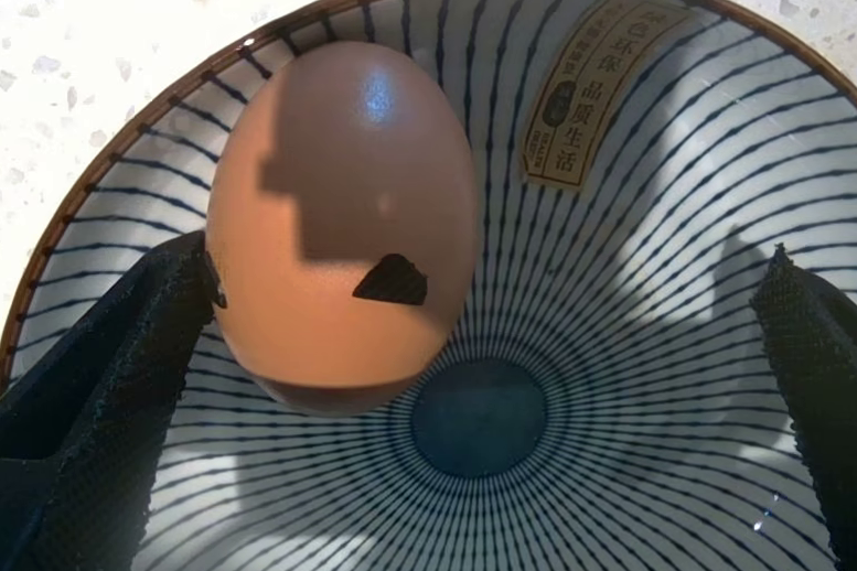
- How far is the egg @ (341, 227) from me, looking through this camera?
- Along the camera's viewing axis, the egg @ (341, 227) is 3.7 in out.
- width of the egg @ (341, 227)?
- The true width of the egg @ (341, 227) is 1.6 in.
